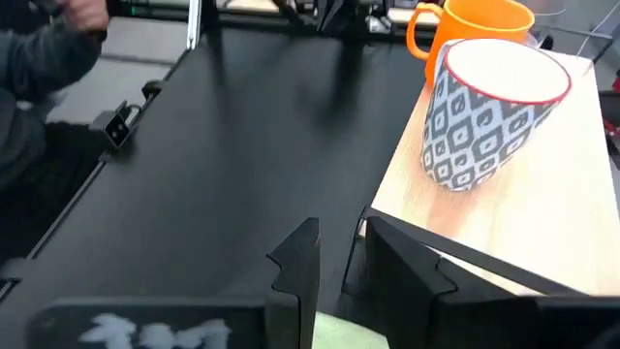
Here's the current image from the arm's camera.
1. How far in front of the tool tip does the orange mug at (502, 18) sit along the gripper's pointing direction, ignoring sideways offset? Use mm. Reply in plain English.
The forward offset of the orange mug at (502, 18) from the gripper's fingertips along the approach axis is 283 mm.
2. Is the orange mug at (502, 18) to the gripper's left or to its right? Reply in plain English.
Relative to the gripper, the orange mug at (502, 18) is on the right.
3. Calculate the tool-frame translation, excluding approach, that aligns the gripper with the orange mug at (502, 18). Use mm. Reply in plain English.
The alignment correction needed for the orange mug at (502, 18) in the gripper frame is 199 mm right and 97 mm up.
